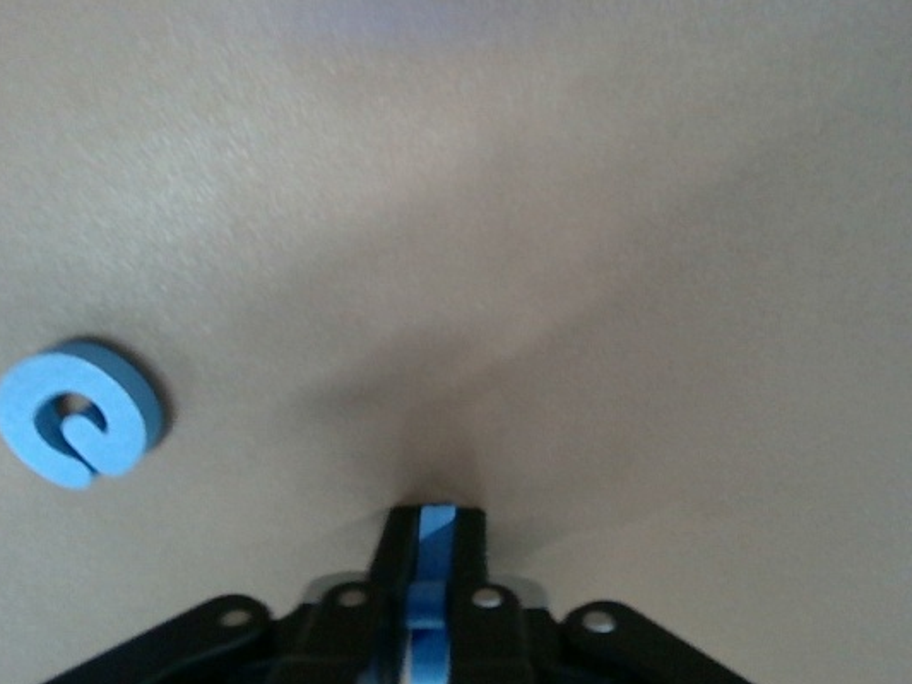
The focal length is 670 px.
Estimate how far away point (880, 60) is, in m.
0.121
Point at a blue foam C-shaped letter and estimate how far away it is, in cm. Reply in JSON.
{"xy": [103, 438], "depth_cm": 14.4}
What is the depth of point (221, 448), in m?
0.152
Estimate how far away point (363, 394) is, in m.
0.147
